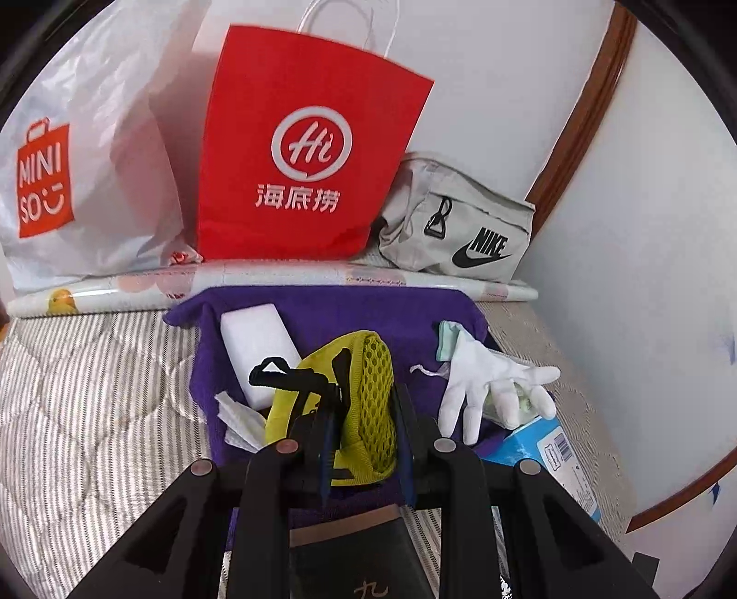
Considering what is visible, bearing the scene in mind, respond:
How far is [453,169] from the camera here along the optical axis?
355mm

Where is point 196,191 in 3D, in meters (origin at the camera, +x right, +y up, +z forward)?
(-0.191, 0.146, 0.257)

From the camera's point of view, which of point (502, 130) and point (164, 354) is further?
point (502, 130)

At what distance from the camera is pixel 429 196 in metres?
0.369

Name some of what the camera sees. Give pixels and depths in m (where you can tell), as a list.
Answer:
- grey pouch (461, 220): 0.385 m
- yellow mesh pouch (357, 406)
- red paper bag (309, 147): 0.248 m
- purple cloth (321, 312): 0.289 m
- white plastic bag (83, 161)
- white glove (488, 382): 0.260 m

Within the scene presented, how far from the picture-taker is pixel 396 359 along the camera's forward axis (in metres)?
0.300

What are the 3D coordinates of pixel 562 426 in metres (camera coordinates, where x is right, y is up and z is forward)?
(0.299, -0.162, 0.328)

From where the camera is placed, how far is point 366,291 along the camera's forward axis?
1.028ft

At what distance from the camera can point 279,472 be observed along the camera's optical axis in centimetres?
6.0

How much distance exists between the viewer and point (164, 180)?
20.7 cm

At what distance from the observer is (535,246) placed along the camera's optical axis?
645mm

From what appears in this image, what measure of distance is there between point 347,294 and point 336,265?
0.049m

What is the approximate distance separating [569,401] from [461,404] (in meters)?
0.287

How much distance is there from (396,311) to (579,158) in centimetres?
64.6

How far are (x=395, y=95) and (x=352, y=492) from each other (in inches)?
14.73

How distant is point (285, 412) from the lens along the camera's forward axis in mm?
116

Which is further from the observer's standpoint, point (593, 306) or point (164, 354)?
point (593, 306)
